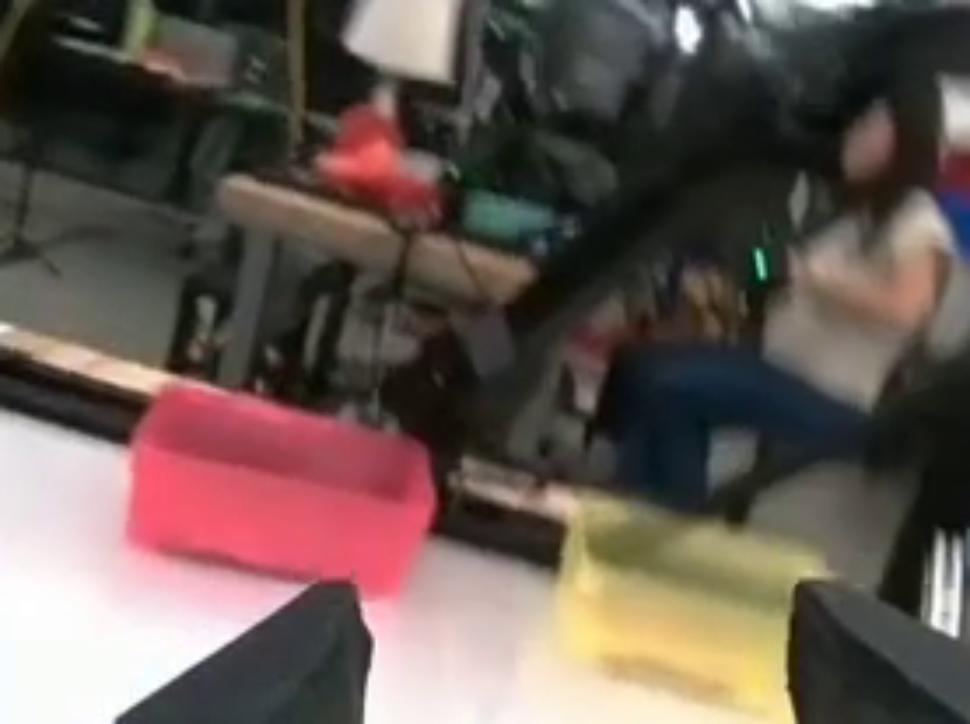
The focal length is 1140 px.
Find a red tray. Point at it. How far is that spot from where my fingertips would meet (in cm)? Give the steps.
Where the fingertips would meet: at (577, 642), depth ~ 11.0 cm
Red tray: at (278, 487), depth ~ 71.1 cm
Forward = object depth - fingertip depth = 71.1 - 11.0 = 60.1 cm
Right of the fingertips ~ -13.1 cm
Down from the fingertips ~ 0.9 cm
Total distance = sqrt(forward**2 + right**2 + down**2) = sqrt(60.1**2 + (-13.1)**2 + 0.9**2) = 61.5 cm
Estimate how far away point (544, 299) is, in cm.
71.4
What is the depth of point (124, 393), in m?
0.860
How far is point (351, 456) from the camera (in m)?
0.790
